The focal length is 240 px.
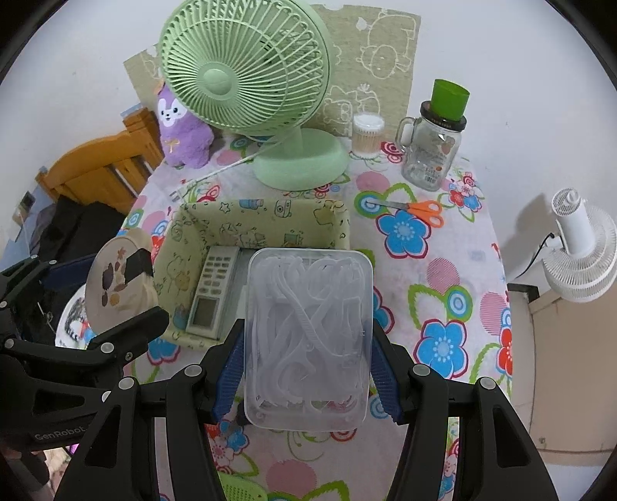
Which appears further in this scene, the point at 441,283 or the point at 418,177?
the point at 418,177

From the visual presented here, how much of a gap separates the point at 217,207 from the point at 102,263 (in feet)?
0.475

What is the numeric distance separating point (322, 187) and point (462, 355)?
1.060 feet

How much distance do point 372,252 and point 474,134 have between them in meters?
0.375

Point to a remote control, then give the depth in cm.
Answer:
(213, 292), 27.1 cm

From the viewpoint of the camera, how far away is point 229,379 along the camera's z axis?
0.081 metres

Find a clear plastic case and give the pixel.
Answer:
(310,332)

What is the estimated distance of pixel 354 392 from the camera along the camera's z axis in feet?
0.310

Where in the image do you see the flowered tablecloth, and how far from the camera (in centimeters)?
(436, 278), 28.5 centimeters

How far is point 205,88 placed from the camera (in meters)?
0.187

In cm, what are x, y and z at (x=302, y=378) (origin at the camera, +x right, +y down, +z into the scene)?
(-0.2, 5.2, 9.8)

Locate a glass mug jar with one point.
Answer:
(432,158)

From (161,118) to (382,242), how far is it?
1.577 feet

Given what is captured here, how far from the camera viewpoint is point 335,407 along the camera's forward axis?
93mm

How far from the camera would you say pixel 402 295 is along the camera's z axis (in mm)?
280

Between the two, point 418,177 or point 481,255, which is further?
point 418,177

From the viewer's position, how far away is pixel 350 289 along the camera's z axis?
10.7 centimetres

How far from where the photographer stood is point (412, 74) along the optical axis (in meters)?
0.289

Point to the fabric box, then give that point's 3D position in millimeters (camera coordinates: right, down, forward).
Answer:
(184, 238), at (-146, -30, 256)

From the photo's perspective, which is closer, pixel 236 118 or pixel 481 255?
pixel 236 118

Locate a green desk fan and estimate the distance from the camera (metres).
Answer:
[246,77], 0.171 metres

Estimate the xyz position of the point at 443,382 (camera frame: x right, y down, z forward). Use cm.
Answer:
(4.7, 4.1, 6.4)

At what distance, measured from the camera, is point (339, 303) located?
10.5cm
